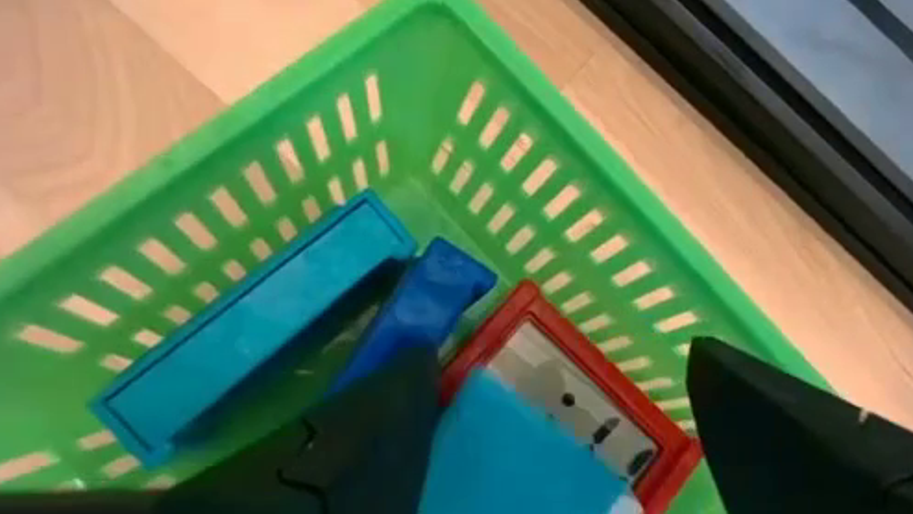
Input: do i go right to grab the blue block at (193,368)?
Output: no
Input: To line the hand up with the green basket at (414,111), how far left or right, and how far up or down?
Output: 0.031 metres to the left; 0.041 metres up
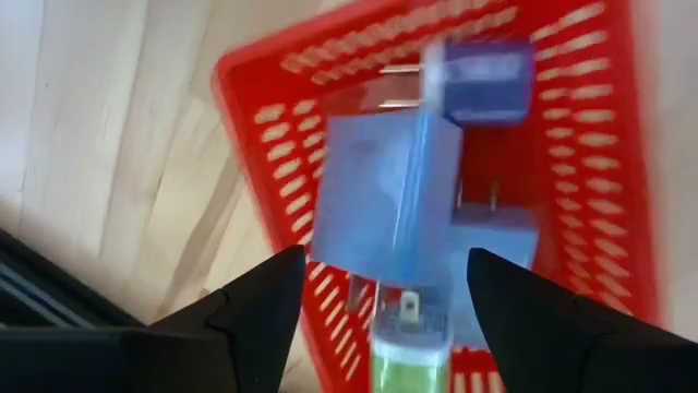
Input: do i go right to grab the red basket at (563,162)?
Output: yes
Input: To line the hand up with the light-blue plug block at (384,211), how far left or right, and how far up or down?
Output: 0.000 metres to the left; 0.016 metres up
